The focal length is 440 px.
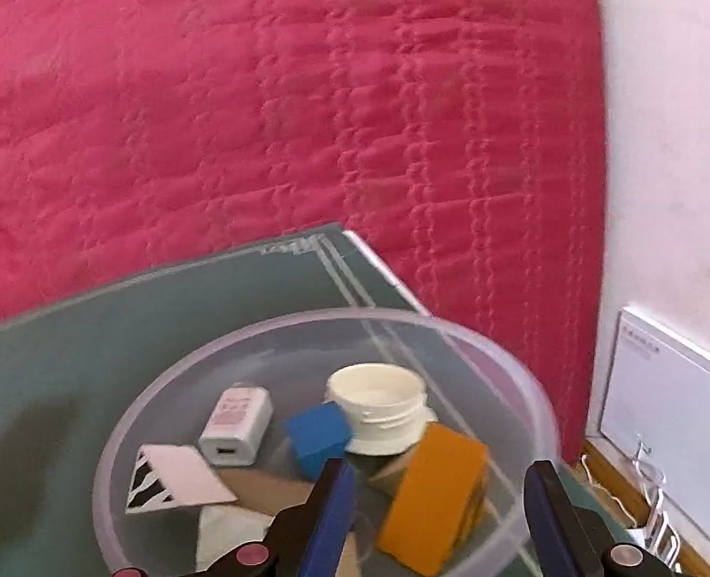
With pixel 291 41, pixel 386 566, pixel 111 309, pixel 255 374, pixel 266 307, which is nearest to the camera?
pixel 386 566

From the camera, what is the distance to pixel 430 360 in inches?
10.98

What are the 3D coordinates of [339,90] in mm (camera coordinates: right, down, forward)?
(-31, -282, 588)

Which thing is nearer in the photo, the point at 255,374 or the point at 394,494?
the point at 394,494

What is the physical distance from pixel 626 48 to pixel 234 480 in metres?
0.86

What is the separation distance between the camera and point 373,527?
0.17 m

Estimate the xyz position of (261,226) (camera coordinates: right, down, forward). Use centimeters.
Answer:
(-13.7, -9.0, 62.7)

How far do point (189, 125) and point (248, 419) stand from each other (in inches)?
18.92

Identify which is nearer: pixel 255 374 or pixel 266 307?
pixel 255 374

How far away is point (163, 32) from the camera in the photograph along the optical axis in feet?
1.65

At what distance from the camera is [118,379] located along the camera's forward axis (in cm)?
32.9

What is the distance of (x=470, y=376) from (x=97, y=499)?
0.22m

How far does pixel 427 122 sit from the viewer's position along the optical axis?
0.63 m

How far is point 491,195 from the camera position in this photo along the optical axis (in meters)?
0.68

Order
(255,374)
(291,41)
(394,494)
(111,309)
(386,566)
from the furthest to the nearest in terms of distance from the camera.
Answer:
1. (291,41)
2. (111,309)
3. (255,374)
4. (394,494)
5. (386,566)

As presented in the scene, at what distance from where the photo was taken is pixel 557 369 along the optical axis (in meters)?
0.83

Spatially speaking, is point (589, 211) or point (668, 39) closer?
point (668, 39)

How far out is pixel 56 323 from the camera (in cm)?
47.9

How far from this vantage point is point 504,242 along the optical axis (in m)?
0.71

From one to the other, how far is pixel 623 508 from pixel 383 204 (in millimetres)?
854

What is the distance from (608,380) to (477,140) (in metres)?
0.58

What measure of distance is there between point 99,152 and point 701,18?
908mm

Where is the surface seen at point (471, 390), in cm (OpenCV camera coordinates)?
(6.9, 6.1, 25.1)
